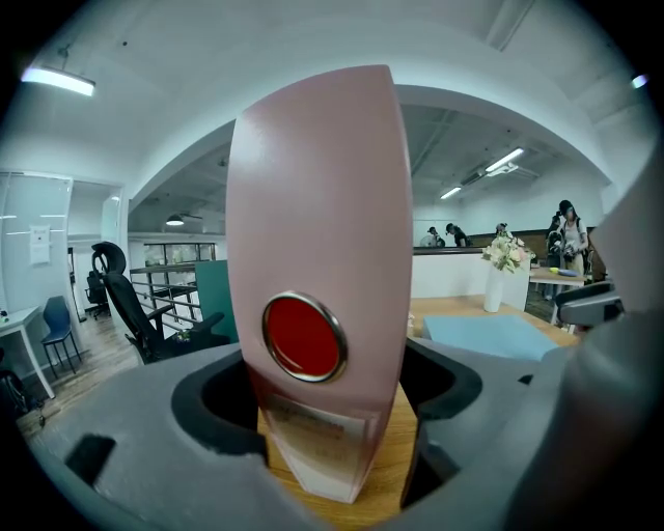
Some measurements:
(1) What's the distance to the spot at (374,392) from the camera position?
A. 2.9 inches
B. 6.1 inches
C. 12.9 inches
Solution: A.
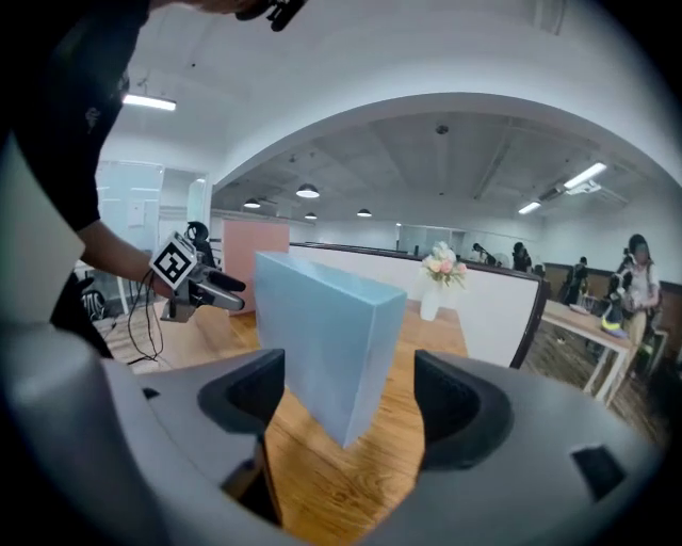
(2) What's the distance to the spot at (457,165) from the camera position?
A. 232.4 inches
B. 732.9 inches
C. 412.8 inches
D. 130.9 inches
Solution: D.
